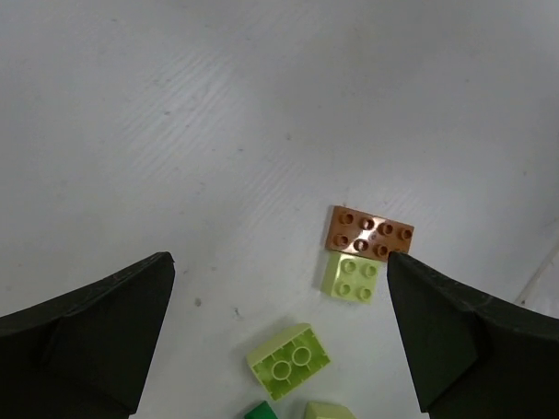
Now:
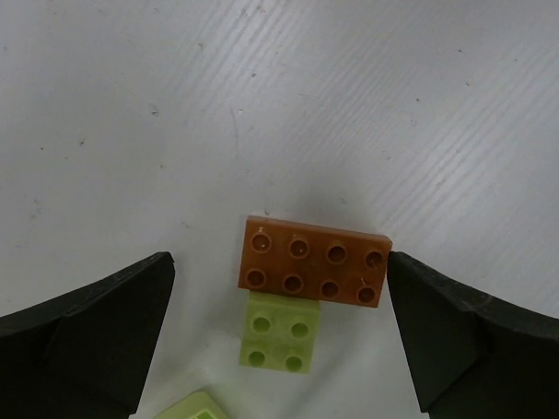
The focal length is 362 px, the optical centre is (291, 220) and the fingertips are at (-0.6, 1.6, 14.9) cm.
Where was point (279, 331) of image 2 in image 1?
[359, 271]
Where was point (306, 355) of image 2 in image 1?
[372, 289]
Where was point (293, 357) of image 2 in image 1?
[366, 289]
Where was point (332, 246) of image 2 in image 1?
[386, 224]
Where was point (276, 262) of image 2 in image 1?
[355, 231]
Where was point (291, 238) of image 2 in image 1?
[364, 218]
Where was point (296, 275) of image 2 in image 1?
[366, 240]
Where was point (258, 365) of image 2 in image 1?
[346, 294]
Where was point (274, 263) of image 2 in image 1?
[354, 232]
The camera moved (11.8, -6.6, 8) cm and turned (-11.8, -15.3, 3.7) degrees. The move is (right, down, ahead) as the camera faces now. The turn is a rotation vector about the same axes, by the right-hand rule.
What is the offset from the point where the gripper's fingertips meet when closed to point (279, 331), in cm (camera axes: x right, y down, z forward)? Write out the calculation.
Match in image 1: (359, 271)
Lens distortion: small
Corrected for the turn = (359, 271) rotated by (11.8, 15.3, -3.7) degrees = (467, 189)
Shift in x = 467 − 279 = 188 px
Pixels from centre = 467 − 291 = 176 px
Depth = (focal length × move right − pixels from centre × move ahead) / shift = (362 × 11.8 − 176 × 8) / 188 = (4271.6 − 1408) / 188 = 2863.6 / 188 = 15.2 cm
Right of the camera = (x − centre x) × depth / focal length = (279 − 291) × 15.2 / 362 = -0.5 cm
Down from the camera = (y − centre y) × depth / focal length = (331 − 220) × 15.2 / 362 = 4.7 cm
Offset = (right, down, depth) − fingertips = (-0.5, 4.7, 15.2) − (-0.6, 1.6, 14.9) = (0.1, 3.1, 0.3) cm
If I closed now, would that point be between the fingertips? no
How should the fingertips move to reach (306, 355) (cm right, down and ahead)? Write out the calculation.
Match in image 1: (372, 289)
Lens distortion: small
Corrected for the turn = (372, 289) rotated by (11.8, 15.3, -3.7) degrees = (483, 207)
Shift in x = 483 − 306 = 177 px
Pixels from centre = 483 − 291 = 192 px
Depth = (focal length × move right − pixels from centre × move ahead) / shift = (362 × 11.8 − 192 × 8) / 177 = (4271.6 − 1536) / 177 = 2735.6 / 177 = 15.5 cm
Right of the camera = (x − centre x) × depth / focal length = (306 − 291) × 15.5 / 362 = 0.6 cm
Down from the camera = (y − centre y) × depth / focal length = (355 − 220) × 15.5 / 362 = 5.8 cm
Offset = (right, down, depth) − fingertips = (0.6, 5.8, 15.5) − (-0.6, 1.6, 14.9) = (1.2, 4.2, 0.6) cm
If I closed now, would that point be between the fingertips? no
